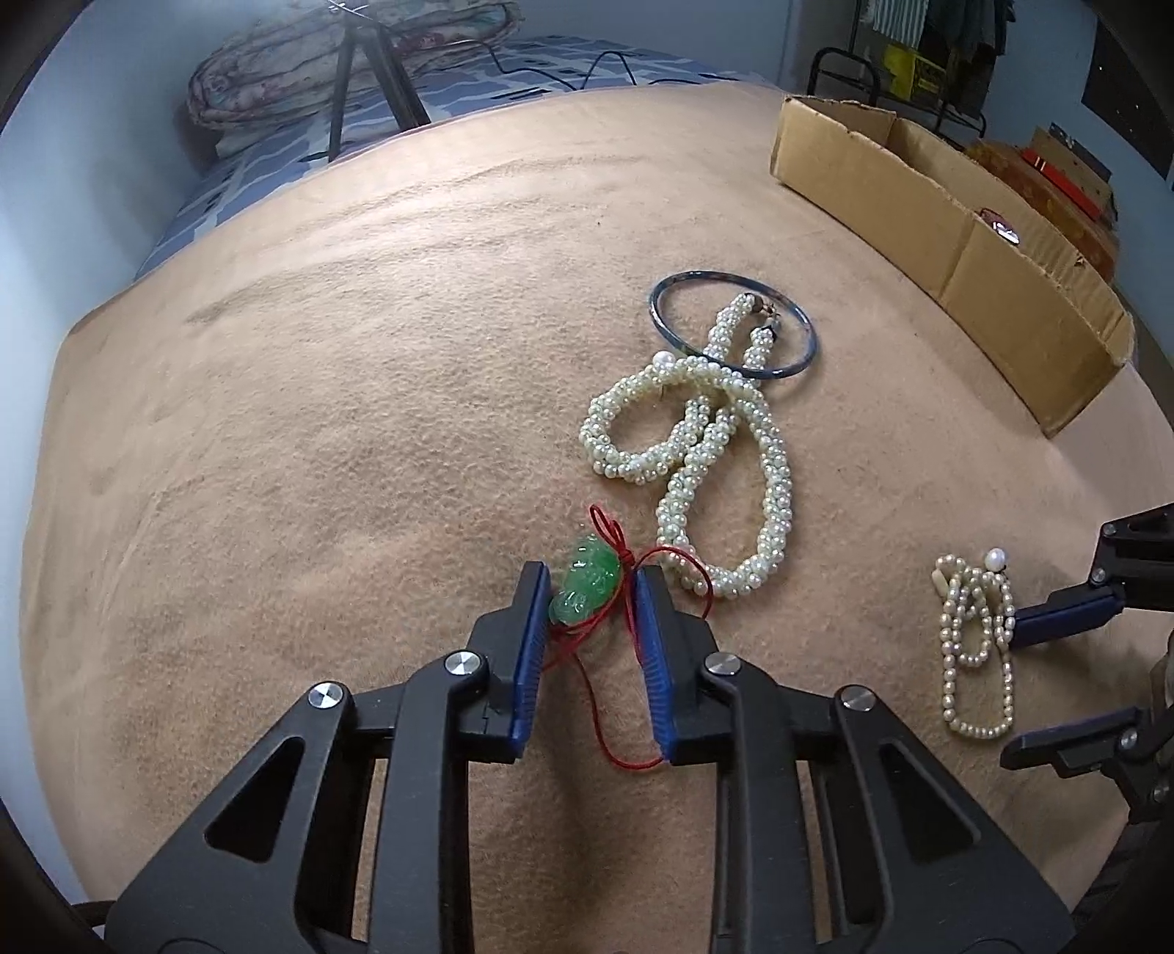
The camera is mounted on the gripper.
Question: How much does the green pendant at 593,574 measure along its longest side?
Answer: About 2.4 centimetres.

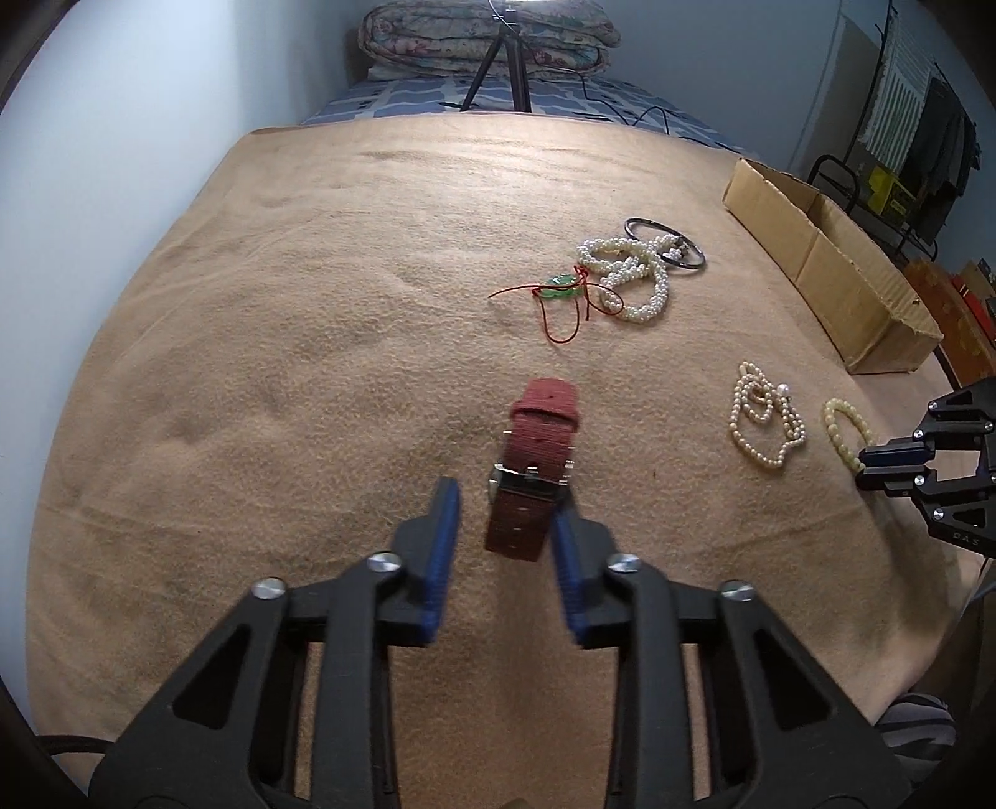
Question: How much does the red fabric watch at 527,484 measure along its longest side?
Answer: About 6.0 centimetres.

